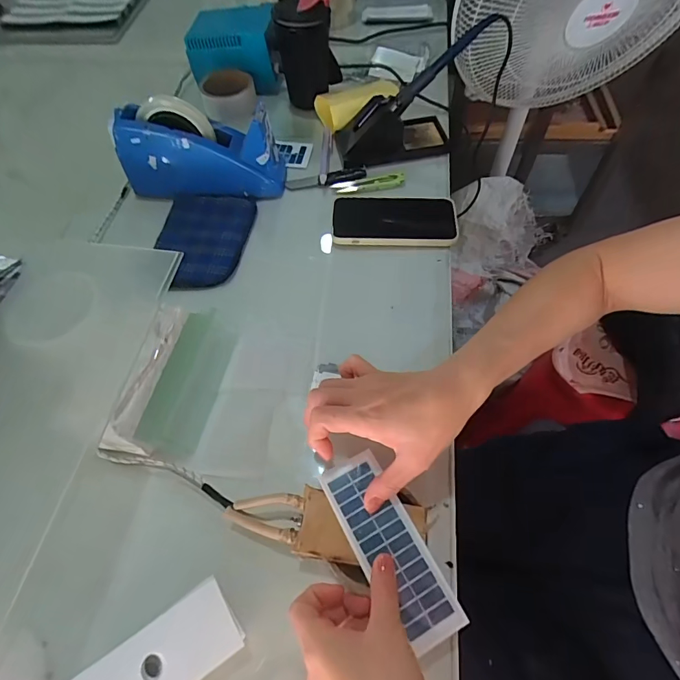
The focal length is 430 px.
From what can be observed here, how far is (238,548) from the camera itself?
376 mm

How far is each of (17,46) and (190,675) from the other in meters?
1.23

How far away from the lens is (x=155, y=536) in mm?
384

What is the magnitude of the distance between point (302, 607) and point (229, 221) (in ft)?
1.50

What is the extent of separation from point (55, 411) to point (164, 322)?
122 mm

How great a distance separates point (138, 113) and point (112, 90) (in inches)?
25.30

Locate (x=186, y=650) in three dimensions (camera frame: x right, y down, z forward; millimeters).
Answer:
(-113, 230, 315)

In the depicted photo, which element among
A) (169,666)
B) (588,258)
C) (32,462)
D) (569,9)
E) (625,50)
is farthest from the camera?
(625,50)

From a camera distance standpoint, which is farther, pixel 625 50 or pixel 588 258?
pixel 625 50

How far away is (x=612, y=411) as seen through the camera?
775 millimetres

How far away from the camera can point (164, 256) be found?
432 mm

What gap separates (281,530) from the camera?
0.35 meters

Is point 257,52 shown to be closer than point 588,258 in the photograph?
No

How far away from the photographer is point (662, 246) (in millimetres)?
348

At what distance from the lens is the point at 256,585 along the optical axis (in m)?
0.36

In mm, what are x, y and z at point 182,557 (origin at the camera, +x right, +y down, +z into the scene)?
(-139, 192, 376)

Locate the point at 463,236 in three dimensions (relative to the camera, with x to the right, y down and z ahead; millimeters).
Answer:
(272, -230, 939)

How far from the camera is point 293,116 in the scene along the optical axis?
0.69m

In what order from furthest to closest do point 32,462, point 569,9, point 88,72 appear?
point 88,72 > point 569,9 > point 32,462

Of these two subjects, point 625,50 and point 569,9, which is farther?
point 625,50

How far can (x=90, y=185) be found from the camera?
1.24 meters

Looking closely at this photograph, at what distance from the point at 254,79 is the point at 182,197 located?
26.4 centimetres

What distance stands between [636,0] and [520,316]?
650mm
